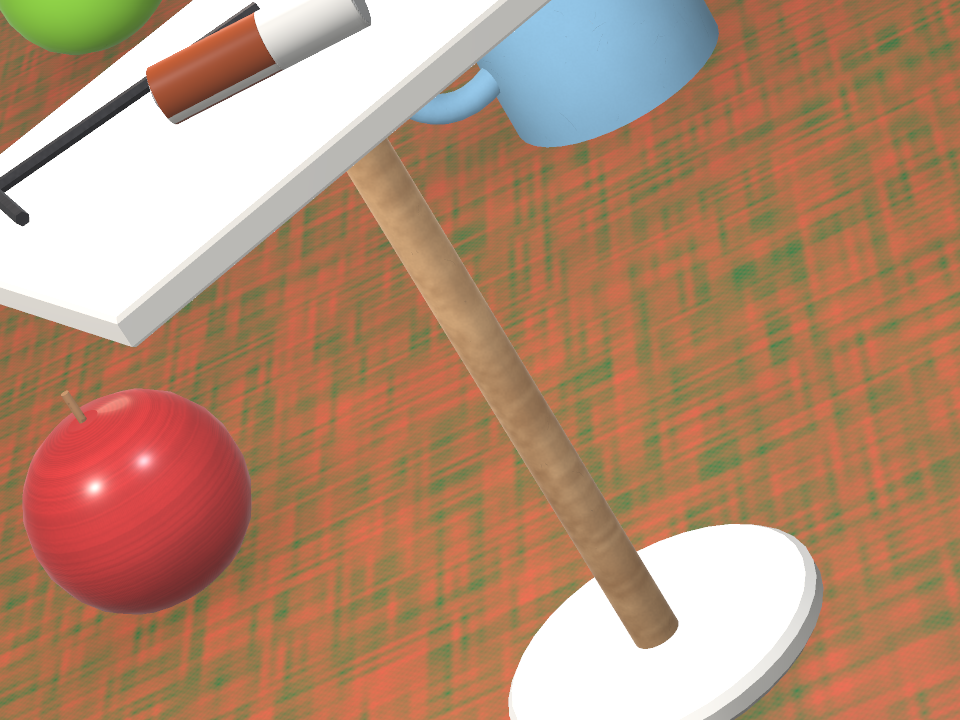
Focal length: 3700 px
Q: camera to the battery at (x=250, y=53) distance pls
Report lengths in centimetres.
A: 81.5 centimeters
Q: How much extra depth does the point at (x=544, y=30) have over the point at (x=928, y=429)? Report lengths in centimetres.
A: 22.5 centimeters
Q: Is the point at (x=387, y=616) nearer to the camera than the point at (x=172, y=377), or the other way round?
A: The point at (x=387, y=616)
Q: Work out how far the point at (x=440, y=543) is from the camera's viewpoint. Report lengths in centimetres.
A: 102.4 centimeters
